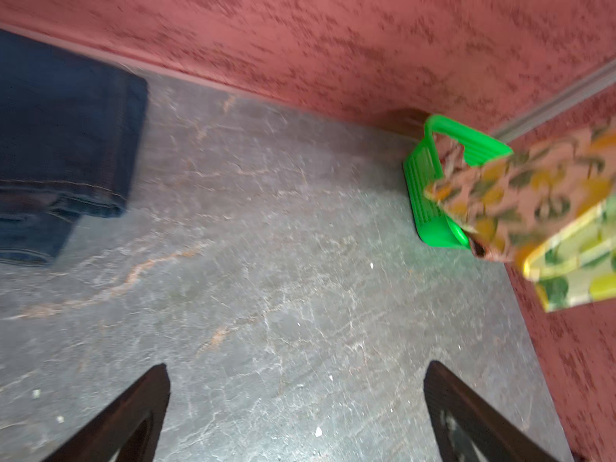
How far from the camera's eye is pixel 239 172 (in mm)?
382

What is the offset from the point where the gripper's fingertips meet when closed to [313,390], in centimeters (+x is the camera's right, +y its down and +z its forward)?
(1.2, 14.3, 24.4)

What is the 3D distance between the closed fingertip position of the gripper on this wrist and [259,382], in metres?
0.251

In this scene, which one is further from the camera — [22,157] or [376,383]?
[376,383]

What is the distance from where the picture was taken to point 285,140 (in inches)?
17.54

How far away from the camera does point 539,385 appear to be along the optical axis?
59.4 cm

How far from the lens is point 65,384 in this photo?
22.6 centimetres

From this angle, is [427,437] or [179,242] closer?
[179,242]

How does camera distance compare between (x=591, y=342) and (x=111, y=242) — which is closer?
(x=111, y=242)

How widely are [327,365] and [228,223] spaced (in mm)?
226

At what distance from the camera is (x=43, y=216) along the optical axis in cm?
22.2

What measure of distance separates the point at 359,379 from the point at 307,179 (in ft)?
0.978

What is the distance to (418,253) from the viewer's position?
1.731 ft

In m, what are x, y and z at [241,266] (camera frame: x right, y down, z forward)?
(-0.088, 0.043, 0.341)

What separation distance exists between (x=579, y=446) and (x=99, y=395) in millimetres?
939

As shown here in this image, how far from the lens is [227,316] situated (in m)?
0.313

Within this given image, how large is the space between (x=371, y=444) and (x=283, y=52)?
0.546 meters

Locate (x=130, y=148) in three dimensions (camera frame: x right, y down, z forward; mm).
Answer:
(-203, -88, 286)

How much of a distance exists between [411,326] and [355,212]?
20.9 cm

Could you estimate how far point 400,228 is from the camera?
525mm

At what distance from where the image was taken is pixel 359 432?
0.353 metres

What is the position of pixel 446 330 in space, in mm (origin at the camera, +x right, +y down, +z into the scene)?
(258, 173, 500)

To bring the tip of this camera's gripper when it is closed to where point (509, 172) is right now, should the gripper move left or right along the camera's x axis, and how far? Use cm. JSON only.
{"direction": "right", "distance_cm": 21.1}

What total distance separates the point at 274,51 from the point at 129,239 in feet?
1.077

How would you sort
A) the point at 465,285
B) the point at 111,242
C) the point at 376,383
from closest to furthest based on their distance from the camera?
1. the point at 111,242
2. the point at 376,383
3. the point at 465,285

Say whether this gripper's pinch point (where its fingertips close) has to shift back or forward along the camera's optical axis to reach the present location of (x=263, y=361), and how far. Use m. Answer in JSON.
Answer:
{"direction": "forward", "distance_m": 0.224}

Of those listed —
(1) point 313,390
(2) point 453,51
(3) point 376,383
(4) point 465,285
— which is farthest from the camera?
(4) point 465,285
